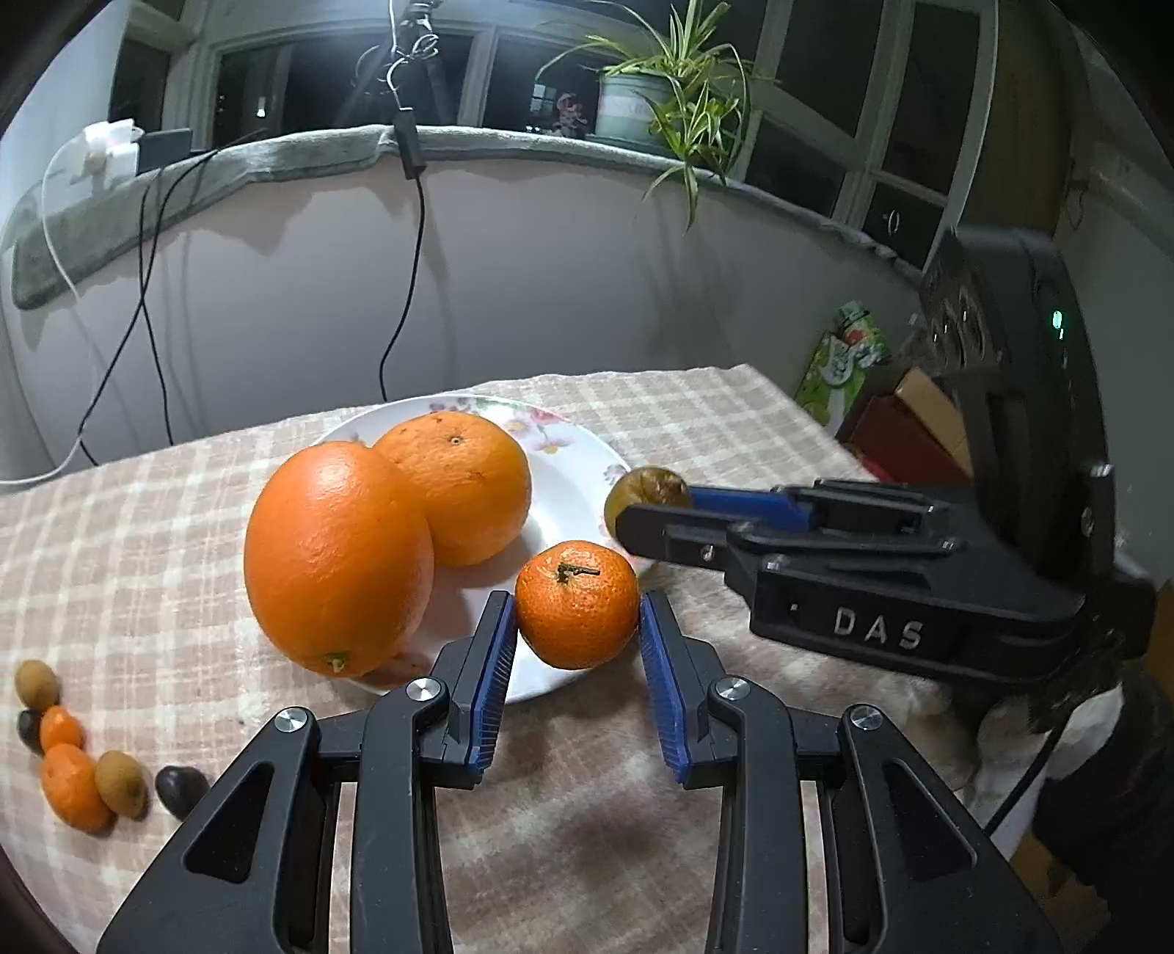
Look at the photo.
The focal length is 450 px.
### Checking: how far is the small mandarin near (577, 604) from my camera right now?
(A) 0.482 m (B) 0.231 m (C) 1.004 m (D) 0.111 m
D

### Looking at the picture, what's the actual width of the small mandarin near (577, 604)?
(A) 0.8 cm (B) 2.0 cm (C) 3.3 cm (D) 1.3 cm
C

